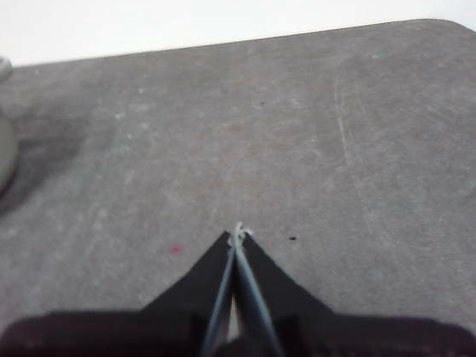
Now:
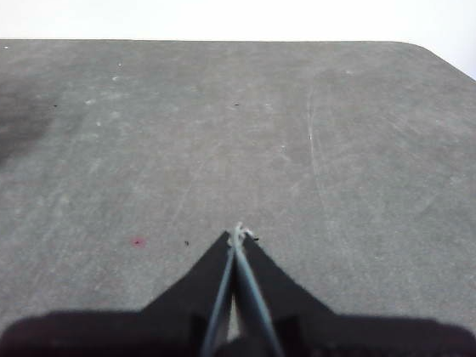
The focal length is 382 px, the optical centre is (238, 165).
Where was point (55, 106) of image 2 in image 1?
[87, 123]
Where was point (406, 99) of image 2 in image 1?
[439, 78]
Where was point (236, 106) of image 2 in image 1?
[262, 105]
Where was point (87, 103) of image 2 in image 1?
[117, 117]
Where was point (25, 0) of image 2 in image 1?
[50, 24]
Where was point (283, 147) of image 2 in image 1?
[313, 141]
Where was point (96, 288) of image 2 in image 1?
[139, 298]
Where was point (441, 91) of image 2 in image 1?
out of view
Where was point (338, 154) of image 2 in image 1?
[371, 143]
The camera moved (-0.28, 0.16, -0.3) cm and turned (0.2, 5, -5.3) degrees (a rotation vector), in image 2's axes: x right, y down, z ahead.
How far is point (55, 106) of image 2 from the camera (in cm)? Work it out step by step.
In image 1: (87, 123)
Lens distortion: small
Without the rotation = (87, 123) rotated by (-0.2, -5, 5.3) degrees = (52, 107)
Parallax in x = 52 - 55 = -3 px, too small to triangulate
Estimated depth ≈ 47.9 cm
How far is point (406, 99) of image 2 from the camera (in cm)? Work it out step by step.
In image 1: (439, 78)
Lens distortion: small
Without the rotation = (439, 78) rotated by (-0.2, -5, 5.3) degrees = (405, 100)
Parallax in x = 405 - 406 = -1 px, too small to triangulate
Estimated depth ≈ 53.0 cm
